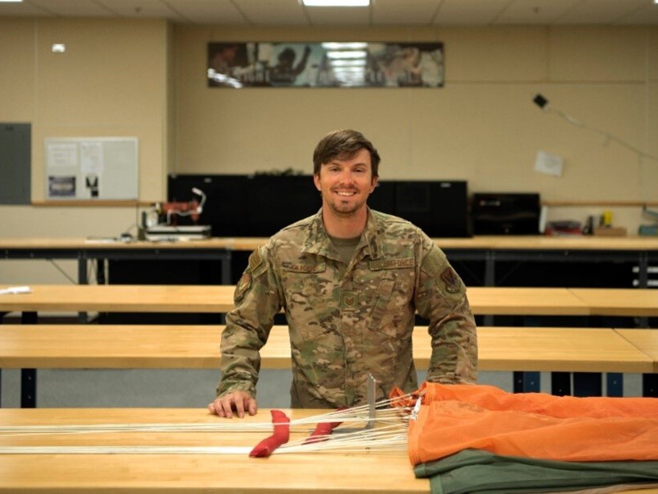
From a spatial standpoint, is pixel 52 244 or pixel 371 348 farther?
pixel 52 244

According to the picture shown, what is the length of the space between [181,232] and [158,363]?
4.93 m

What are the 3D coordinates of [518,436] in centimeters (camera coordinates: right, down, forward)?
(37, 36, 166)

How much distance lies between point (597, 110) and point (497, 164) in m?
1.17

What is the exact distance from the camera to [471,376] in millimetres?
2335

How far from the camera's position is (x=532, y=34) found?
8.98 metres

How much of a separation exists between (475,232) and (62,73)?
4.53 meters

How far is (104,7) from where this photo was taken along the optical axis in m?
8.22

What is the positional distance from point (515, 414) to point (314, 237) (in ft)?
2.71

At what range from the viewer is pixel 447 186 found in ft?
27.7

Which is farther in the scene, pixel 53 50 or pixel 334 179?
pixel 53 50

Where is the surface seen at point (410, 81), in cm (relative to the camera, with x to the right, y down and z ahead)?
(85, -174, 905)

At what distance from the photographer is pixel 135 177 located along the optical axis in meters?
8.87

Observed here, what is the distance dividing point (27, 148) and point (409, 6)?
413 cm

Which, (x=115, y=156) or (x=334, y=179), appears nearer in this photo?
(x=334, y=179)

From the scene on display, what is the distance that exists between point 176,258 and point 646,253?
4.06m

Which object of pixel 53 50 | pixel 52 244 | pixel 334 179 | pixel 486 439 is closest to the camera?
pixel 486 439

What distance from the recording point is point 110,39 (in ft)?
29.0

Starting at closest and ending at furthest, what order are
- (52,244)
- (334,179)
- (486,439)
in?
(486,439), (334,179), (52,244)

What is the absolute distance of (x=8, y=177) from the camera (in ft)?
29.4

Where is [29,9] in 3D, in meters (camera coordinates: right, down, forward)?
(-2.90, -2.30, 8.39)

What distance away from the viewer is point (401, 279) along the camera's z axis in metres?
2.38

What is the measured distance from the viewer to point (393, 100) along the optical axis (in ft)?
29.8
